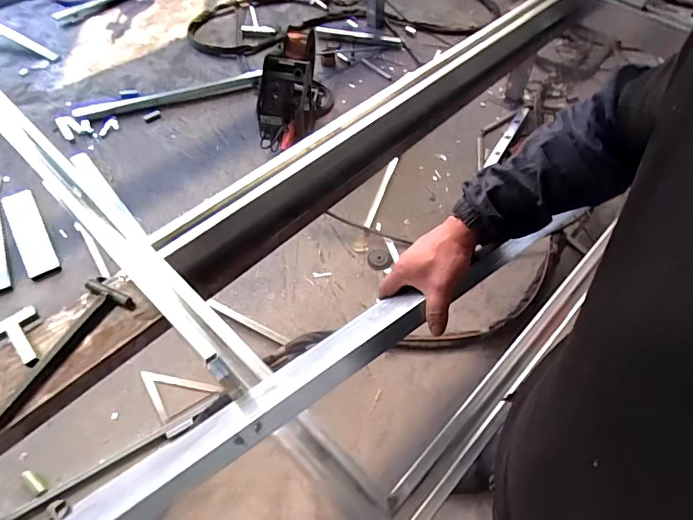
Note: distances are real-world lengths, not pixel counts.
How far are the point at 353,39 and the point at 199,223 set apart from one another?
7.003ft

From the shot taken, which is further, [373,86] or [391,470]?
[373,86]

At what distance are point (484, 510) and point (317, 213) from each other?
0.88m

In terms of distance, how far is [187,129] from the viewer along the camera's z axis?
2183mm

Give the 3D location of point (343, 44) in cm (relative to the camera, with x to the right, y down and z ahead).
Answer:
(-1.5, -120.7, 255.4)

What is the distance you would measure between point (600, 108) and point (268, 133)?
1.67 meters

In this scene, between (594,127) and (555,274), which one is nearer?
(594,127)

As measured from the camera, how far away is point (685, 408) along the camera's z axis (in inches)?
9.93

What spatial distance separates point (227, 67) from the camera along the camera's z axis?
2578 millimetres

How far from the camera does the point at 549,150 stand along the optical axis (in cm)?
49.7

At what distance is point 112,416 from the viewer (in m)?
1.44

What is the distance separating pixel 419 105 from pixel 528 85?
1.36 m

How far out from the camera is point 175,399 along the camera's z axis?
145.1 cm

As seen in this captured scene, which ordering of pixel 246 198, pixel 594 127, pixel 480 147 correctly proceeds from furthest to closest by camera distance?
pixel 480 147, pixel 246 198, pixel 594 127

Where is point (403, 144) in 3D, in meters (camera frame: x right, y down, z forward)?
(0.148, -0.297, 1.159)

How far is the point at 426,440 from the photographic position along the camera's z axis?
4.462 feet

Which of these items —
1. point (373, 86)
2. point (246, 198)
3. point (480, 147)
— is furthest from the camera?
point (373, 86)

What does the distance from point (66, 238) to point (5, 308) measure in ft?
1.00

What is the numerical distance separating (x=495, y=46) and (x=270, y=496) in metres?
1.37

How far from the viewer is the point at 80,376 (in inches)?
32.22

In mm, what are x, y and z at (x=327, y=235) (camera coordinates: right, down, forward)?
(-75, -97, 1825)

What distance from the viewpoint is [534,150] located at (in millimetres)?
510

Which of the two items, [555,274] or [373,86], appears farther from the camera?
[373,86]
